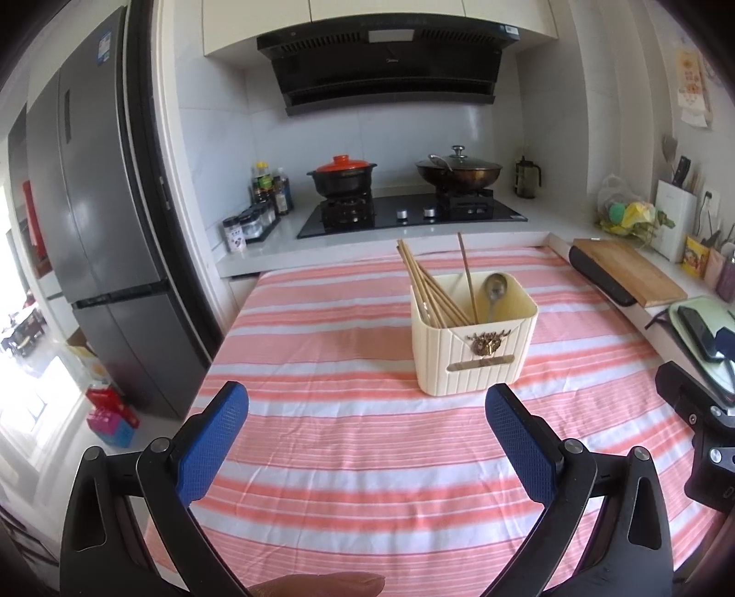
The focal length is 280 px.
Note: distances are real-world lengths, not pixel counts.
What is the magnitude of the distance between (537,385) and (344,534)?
0.338 meters

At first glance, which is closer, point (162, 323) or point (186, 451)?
point (186, 451)

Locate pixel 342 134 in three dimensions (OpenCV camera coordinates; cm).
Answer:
(-10.3, -75.1, 109.3)

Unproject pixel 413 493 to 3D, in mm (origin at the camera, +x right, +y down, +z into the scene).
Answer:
(55, 217, 269)

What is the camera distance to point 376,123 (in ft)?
3.499

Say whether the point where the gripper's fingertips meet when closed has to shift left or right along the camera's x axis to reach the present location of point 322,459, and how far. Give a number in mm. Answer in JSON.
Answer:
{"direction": "left", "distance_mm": 55}

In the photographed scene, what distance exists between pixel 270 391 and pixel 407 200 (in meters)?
0.949

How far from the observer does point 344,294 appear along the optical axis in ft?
2.136

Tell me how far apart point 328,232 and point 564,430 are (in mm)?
788

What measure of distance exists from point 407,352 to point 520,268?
16.76 inches

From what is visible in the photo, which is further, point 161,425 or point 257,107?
point 161,425

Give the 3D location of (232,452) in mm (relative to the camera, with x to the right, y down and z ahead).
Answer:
(-188, 209, 330)

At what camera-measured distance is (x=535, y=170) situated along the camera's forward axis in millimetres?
997

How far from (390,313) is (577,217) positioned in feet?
2.834

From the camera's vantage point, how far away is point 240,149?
0.964m

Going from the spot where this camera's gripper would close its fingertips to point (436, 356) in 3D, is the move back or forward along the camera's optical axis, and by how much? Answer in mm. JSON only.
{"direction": "forward", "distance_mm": 213}

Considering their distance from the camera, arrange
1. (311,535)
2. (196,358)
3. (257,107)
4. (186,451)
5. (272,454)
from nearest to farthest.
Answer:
(186,451)
(311,535)
(272,454)
(196,358)
(257,107)

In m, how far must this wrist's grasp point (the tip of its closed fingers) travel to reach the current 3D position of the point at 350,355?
0.350

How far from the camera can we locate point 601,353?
0.379m

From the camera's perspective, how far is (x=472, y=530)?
0.217 m

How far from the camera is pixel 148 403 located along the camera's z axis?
1.160 m

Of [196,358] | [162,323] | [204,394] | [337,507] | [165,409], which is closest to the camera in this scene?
[337,507]

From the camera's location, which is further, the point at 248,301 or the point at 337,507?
the point at 248,301

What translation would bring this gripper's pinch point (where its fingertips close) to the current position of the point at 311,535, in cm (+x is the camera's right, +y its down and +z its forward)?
(-6.0, 22.2, 10.3)

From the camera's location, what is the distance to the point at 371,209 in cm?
97.3

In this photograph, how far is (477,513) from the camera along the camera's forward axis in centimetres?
23.3

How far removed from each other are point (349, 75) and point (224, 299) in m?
0.950
